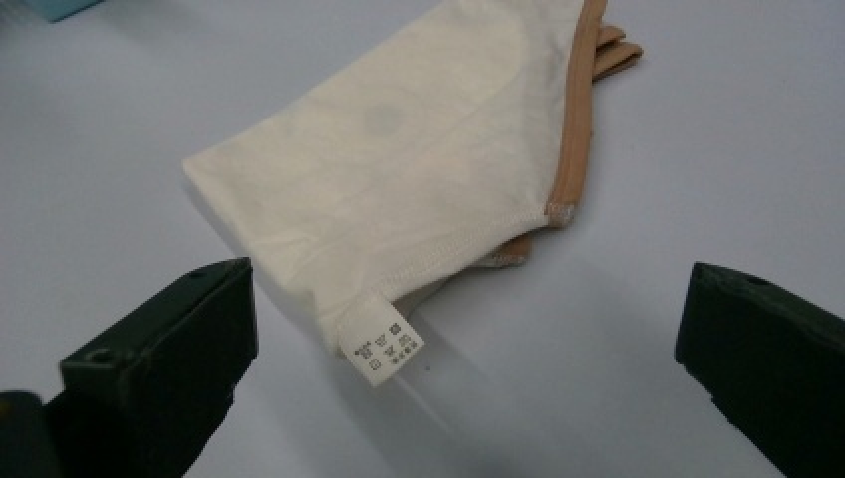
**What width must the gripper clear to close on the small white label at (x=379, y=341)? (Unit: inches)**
0.8in

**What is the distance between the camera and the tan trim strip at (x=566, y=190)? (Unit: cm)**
16.9cm

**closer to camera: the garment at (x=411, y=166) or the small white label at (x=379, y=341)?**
the small white label

